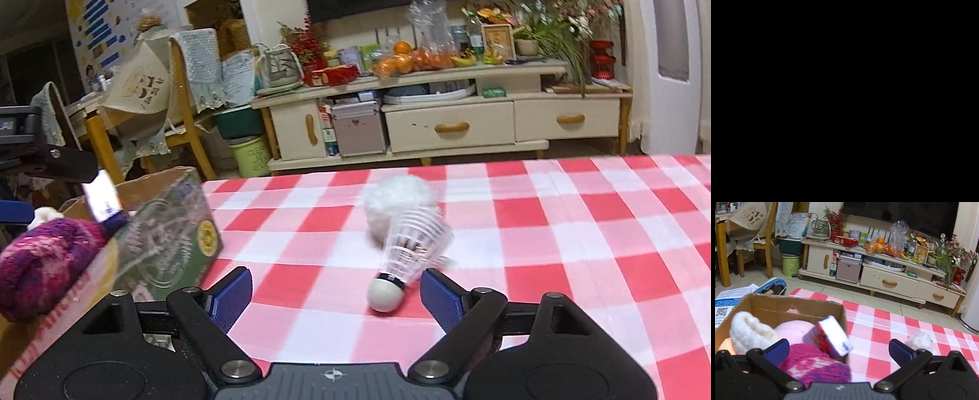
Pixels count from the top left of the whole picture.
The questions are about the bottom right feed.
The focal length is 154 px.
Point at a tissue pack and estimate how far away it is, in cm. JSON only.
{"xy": [832, 336], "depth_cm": 16.9}
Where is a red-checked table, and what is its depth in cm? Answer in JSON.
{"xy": [892, 324], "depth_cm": 41.4}
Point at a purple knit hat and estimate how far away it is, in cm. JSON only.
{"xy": [816, 366], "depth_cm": 12.7}
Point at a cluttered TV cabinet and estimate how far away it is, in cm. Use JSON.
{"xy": [882, 275], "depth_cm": 123.8}
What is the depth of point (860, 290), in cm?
142.2
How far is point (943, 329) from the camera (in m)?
0.420
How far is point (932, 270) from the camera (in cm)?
112.6
